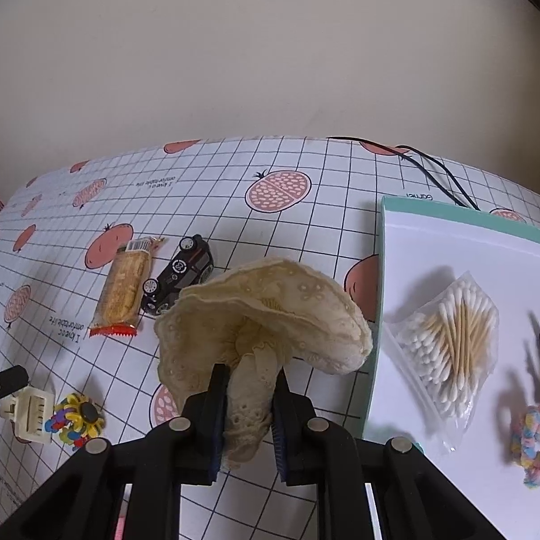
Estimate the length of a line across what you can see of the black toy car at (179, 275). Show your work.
Physical span: about 7.0 cm
Edge pixels: (148, 312), (207, 243)
Span in pixels = sqrt((207 - 148)^2 + (312 - 243)^2) = 91 px
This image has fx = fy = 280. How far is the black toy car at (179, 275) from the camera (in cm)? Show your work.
Depth = focal length * physical span / span in pixels = 280 * 7.0 / 91 = 21.5 cm
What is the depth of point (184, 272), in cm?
20.2
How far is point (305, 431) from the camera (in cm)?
7.4
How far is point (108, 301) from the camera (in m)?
0.213
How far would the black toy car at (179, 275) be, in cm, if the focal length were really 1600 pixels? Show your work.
Depth = focal length * physical span / span in pixels = 1600 * 7.0 / 91 = 123.1 cm
